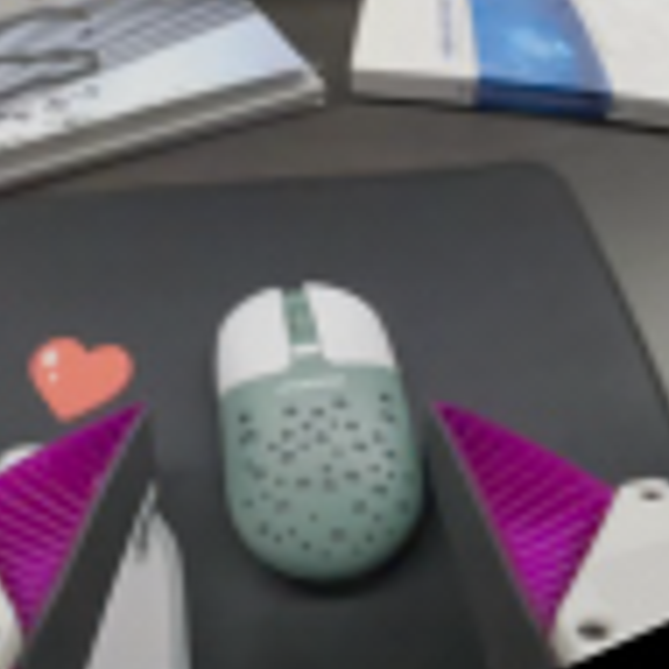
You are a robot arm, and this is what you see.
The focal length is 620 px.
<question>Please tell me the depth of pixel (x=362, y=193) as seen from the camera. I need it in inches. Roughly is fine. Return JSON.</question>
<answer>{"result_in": 11}</answer>
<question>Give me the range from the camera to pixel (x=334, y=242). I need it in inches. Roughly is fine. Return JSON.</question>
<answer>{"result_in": 11}</answer>
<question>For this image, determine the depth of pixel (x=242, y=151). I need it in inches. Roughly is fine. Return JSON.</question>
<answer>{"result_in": 12}</answer>
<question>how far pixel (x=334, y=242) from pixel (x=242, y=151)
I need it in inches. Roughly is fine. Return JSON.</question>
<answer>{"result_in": 3}</answer>
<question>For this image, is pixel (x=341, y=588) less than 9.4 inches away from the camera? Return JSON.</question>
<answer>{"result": true}</answer>
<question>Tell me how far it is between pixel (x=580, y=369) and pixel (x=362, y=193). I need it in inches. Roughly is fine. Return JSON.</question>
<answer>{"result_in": 5}</answer>
